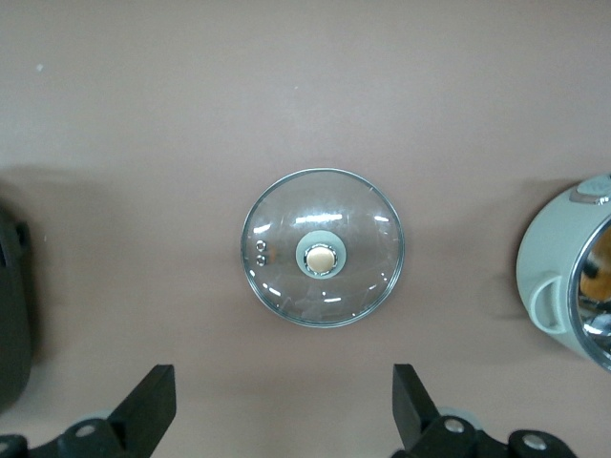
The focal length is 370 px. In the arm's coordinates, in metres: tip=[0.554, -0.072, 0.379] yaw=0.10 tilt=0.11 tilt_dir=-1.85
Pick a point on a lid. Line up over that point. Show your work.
Lid: pixel (323, 233)
Spot straight below the gripper: (312, 225)
Offset right in the image ≈ 0.016 m
Offset up in the image ≈ -0.010 m
Image right, in the arm's axes = (cos(yaw), sin(yaw)) = (cos(0.10), sin(0.10)) = (0.995, 0.100)
Image up, in the arm's axes = (-sin(yaw), cos(yaw)) = (-0.100, 0.995)
Move = offset right · image right + offset up · image up = 0.016 · (0.995, 0.100) + (-0.010) · (-0.100, 0.995) = (0.017, -0.008) m
New position = tip + move = (0.554, -0.072) + (0.017, -0.008) = (0.571, -0.080) m
Length of the move = √(0.017² + (-0.008)²) = 0.019 m
Lined up already (within 0.02 m)? 0.019 < 0.02, so yes
